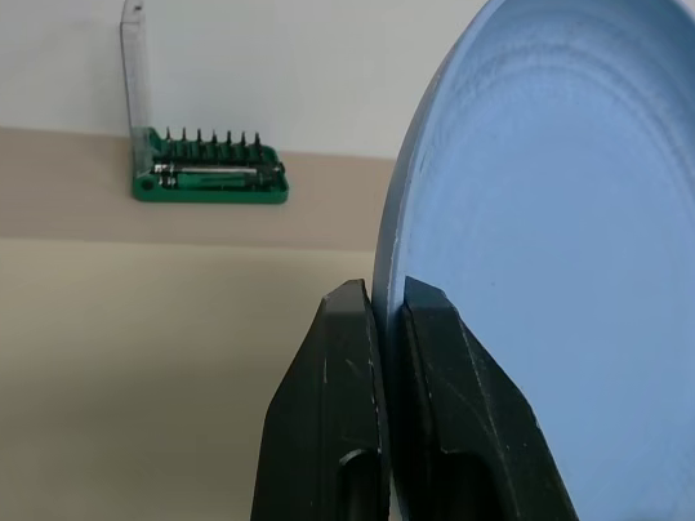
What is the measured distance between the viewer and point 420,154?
0.089 m

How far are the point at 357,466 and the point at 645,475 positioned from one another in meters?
0.148

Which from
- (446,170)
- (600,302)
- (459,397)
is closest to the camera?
(459,397)

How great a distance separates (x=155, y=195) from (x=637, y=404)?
0.440 meters

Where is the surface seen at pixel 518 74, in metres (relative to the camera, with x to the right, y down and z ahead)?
(0.046, -0.050, 0.137)

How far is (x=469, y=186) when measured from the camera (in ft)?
0.419

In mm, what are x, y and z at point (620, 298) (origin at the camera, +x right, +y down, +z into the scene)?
(87, 12, 163)

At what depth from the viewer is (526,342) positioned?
13.6 cm

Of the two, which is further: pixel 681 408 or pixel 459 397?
pixel 681 408

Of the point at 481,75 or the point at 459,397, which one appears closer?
the point at 459,397

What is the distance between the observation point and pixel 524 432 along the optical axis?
6.4 cm

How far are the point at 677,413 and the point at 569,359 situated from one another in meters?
0.066

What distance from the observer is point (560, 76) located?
0.487ft

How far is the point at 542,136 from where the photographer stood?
0.475 feet

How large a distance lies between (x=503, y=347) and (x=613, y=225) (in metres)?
0.065

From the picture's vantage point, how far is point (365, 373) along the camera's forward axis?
0.228 ft

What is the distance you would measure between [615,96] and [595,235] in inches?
1.88

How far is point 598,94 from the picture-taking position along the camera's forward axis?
0.161 metres

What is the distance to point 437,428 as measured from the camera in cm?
6.3

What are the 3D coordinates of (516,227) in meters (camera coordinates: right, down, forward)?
(0.045, -0.009, 0.137)

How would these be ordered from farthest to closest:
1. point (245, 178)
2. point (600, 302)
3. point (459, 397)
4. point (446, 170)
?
point (245, 178) > point (600, 302) > point (446, 170) > point (459, 397)

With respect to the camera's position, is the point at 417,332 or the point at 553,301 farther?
the point at 553,301

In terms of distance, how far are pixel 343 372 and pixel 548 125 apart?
4.37 inches
